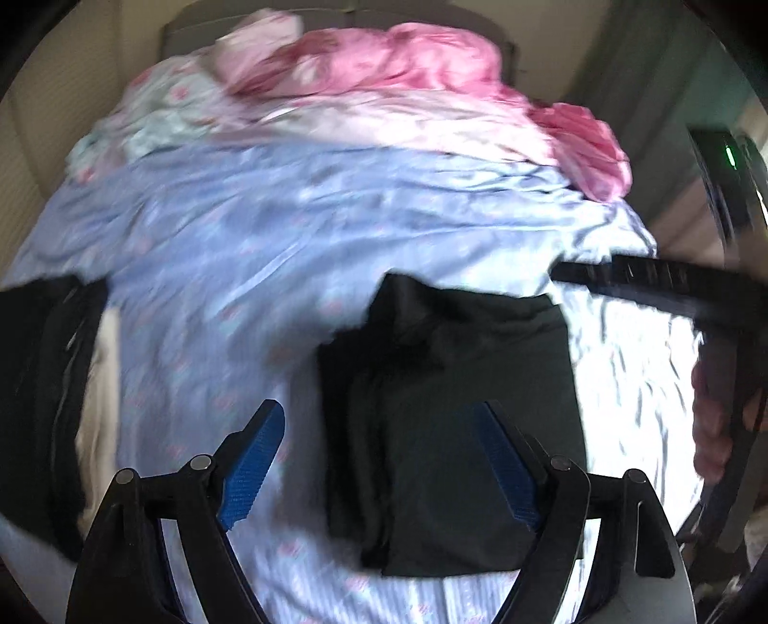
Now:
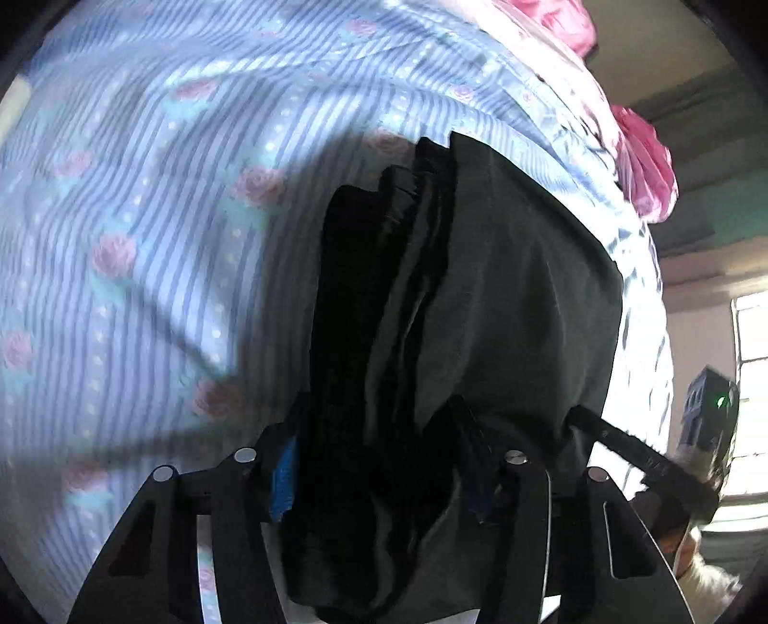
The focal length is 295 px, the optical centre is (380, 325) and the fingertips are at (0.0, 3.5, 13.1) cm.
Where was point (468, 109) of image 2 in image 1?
[381, 247]
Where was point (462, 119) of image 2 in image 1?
[378, 260]
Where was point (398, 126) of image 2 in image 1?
[338, 294]
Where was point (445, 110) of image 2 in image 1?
[365, 262]
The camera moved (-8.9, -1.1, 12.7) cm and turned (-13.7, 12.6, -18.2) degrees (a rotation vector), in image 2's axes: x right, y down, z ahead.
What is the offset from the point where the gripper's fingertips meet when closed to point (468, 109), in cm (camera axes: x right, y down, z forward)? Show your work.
In image 1: (381, 247)
Lens distortion: too large to triangulate
Depth by eye ≈ 16.2 cm
Right of the camera ≈ 6.3 cm
Down from the camera ≈ -15.5 cm
From the fingertips = (right, down, depth) - fingertips = (6.3, -15.5, 16.2) - (0.0, 3.5, 13.1) = (6.3, -19.0, 3.1) cm
Between the fingers? no
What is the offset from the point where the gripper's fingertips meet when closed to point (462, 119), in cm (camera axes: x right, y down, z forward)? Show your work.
In image 1: (378, 260)
Lens distortion: too large to triangulate
Depth by eye ≈ 15.7 cm
Right of the camera ≈ 5.6 cm
Down from the camera ≈ -13.9 cm
From the fingertips = (right, down, depth) - fingertips = (5.6, -13.9, 15.7) - (0.0, 3.5, 13.1) = (5.6, -17.4, 2.6) cm
Between the fingers? no
